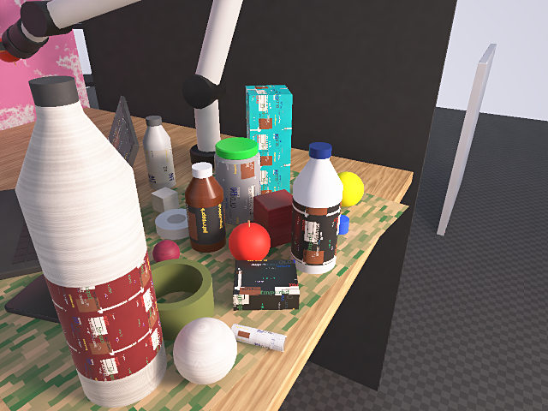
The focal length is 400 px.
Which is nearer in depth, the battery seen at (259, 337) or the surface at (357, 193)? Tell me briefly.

The battery seen at (259, 337) is closer to the camera.

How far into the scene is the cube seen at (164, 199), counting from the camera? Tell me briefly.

72.4 centimetres.

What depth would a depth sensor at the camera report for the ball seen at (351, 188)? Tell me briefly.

About 72.6 centimetres from the camera.

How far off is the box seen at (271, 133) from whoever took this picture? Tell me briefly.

Somewhere near 70.9 centimetres.

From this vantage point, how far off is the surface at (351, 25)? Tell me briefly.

I'd estimate 90.6 centimetres.

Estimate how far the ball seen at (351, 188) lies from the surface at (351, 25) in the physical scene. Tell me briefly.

Somewhere around 42.2 centimetres.

